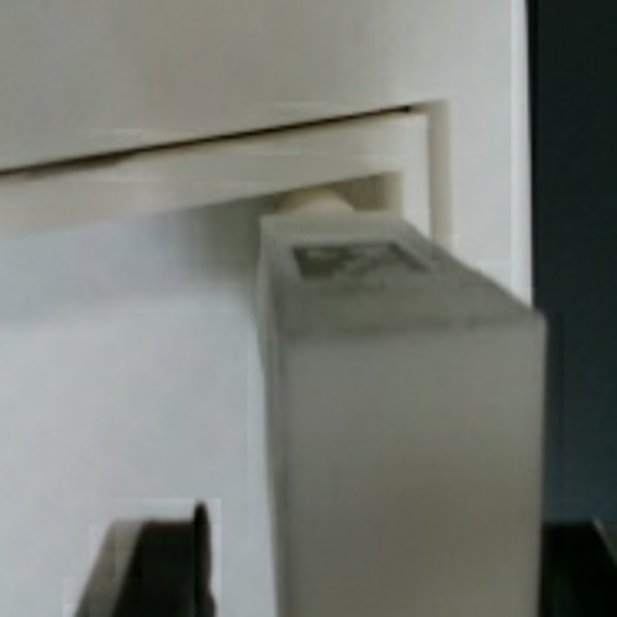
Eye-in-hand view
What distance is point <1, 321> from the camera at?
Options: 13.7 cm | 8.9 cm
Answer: 13.7 cm
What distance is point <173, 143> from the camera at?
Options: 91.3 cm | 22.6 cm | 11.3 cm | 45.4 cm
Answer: 11.3 cm
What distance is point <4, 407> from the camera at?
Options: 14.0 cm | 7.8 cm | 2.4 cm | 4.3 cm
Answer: 14.0 cm
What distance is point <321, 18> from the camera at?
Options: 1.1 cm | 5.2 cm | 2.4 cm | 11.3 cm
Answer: 11.3 cm
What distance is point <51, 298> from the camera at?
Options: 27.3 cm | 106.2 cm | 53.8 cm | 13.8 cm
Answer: 13.8 cm
